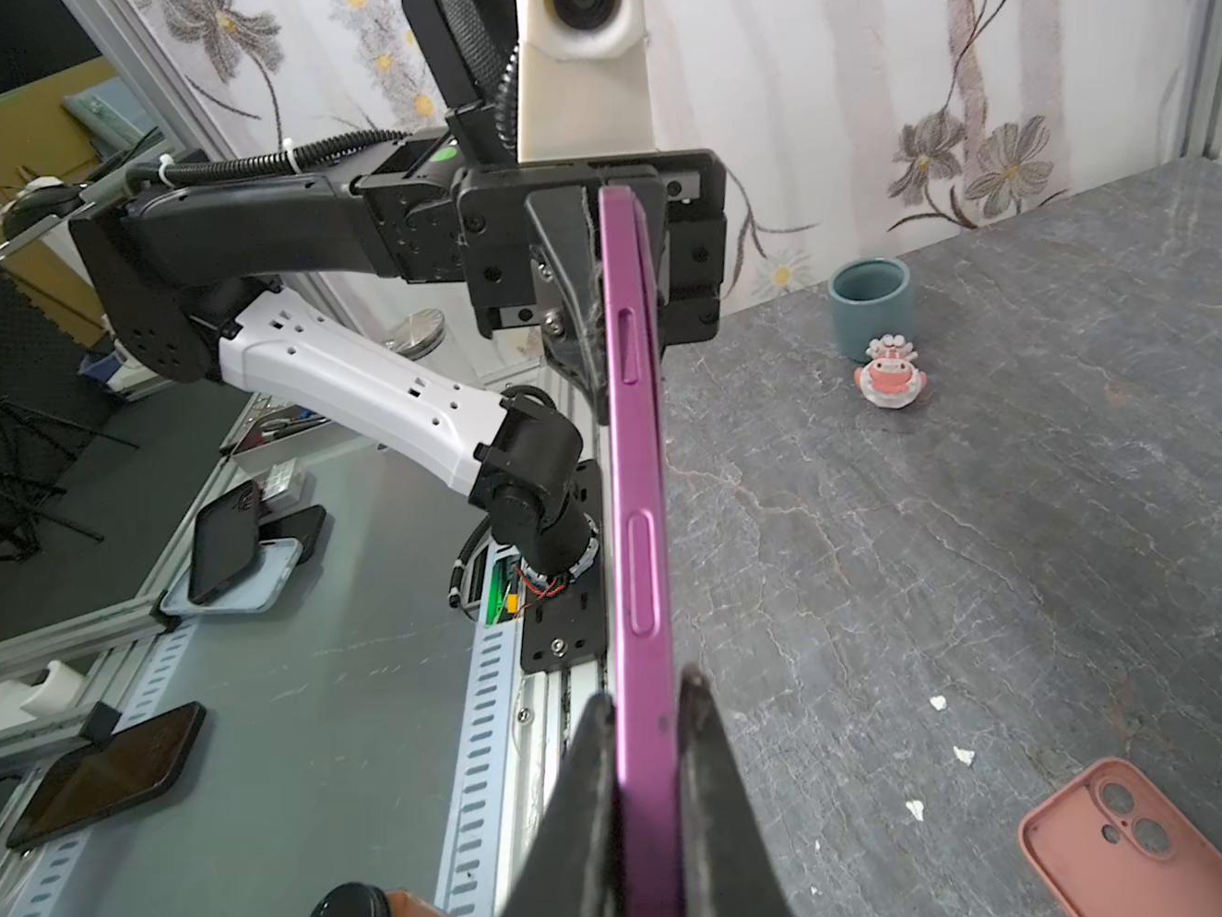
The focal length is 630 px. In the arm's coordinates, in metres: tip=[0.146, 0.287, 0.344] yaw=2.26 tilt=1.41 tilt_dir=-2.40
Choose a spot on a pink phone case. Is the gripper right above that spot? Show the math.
Pink phone case: pixel (1144, 884)
Spot straight below the gripper: (640, 728)
Offset right in the picture ≈ 0.152 m
Offset up in the picture ≈ 0.057 m (as if seen from straight overhead; perspective puts the point's pixel below the landing spot)
Picture right, in the arm's axes = (cos(yaw), sin(yaw)) = (cos(2.26), sin(2.26)) = (-0.636, 0.772)
Picture up, in the arm's axes = (-sin(yaw), cos(yaw)) = (-0.772, -0.636)
Move = offset right × picture right + offset up × picture up = 0.152 × (-0.636, 0.772) + 0.057 × (-0.772, -0.636) = (-0.141, 0.081) m
Goal = tip + move = (0.146, 0.287) + (-0.141, 0.081) = (0.005, 0.368) m
Distance to move = √((-0.141)² + 0.081²) = 0.163 m
Lined up (within 0.02 m)? 0.163 ≥ 0.02, so no
